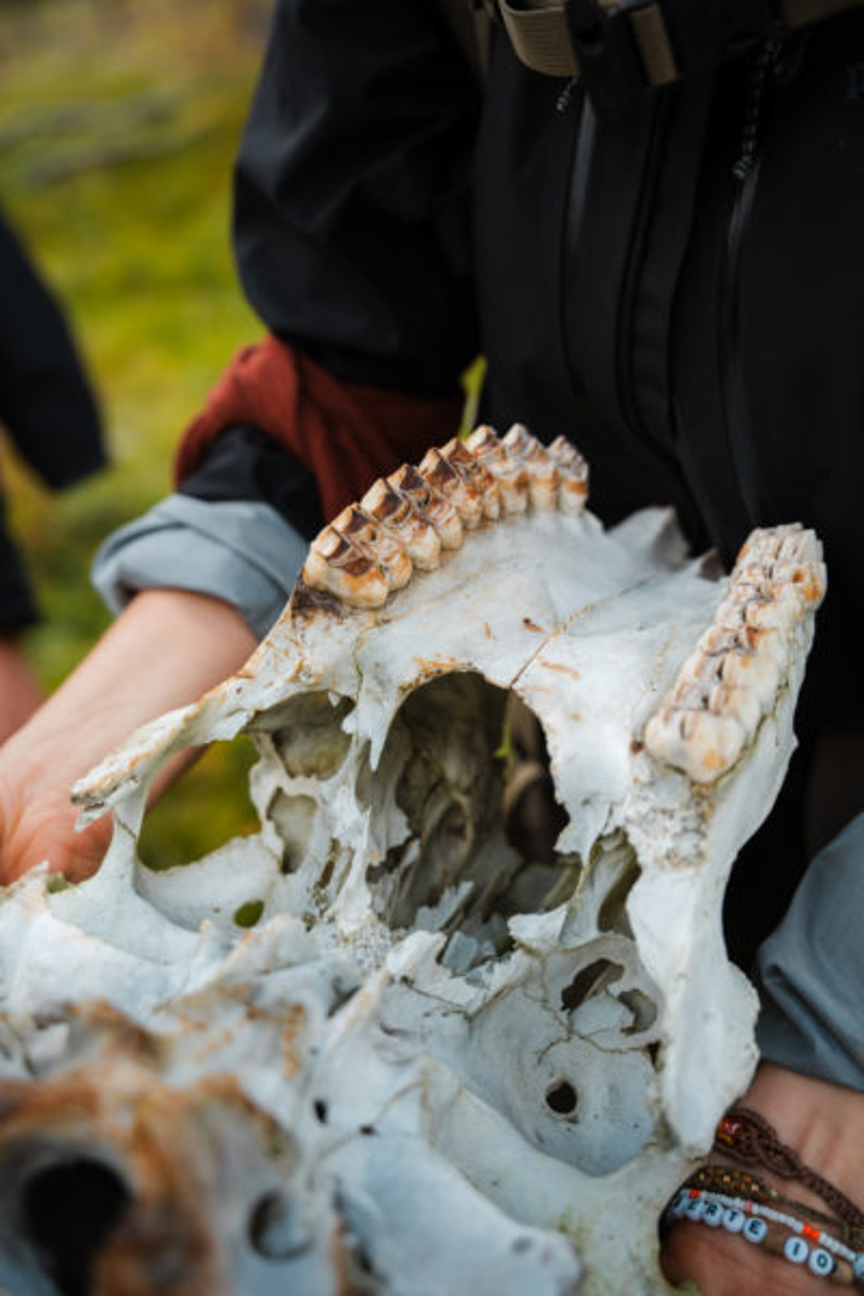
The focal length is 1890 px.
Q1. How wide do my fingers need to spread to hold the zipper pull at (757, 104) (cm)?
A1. 0.6 cm

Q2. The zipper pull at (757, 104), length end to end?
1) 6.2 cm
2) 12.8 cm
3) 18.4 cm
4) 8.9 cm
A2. 1

